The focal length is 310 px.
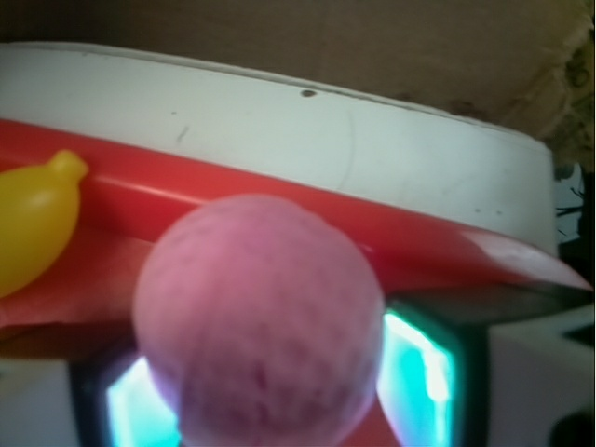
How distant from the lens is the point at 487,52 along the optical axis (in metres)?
0.077

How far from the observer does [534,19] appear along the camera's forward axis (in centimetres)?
6.7

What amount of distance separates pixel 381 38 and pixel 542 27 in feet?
0.136

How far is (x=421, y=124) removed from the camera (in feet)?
0.308

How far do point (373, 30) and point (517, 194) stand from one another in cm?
6.3

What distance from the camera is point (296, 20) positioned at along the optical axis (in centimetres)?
8.1

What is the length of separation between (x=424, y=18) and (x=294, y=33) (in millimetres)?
35

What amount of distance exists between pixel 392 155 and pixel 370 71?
2.6 cm

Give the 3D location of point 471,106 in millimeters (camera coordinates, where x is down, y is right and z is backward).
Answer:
(-38, 59, -92)

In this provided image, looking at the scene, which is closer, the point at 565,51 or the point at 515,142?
the point at 565,51

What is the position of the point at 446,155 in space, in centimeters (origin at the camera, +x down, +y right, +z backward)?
(-2.2, 4.9, -9.1)

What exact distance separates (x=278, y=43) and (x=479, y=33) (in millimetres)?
54

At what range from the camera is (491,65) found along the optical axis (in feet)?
0.263

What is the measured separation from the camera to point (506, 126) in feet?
0.310

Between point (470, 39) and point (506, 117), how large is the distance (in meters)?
0.031

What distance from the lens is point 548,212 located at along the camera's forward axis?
0.281 feet

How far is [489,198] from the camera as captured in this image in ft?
0.284

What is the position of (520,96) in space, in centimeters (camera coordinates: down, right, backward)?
(-3.9, 7.1, -8.5)

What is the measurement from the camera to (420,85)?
0.090m
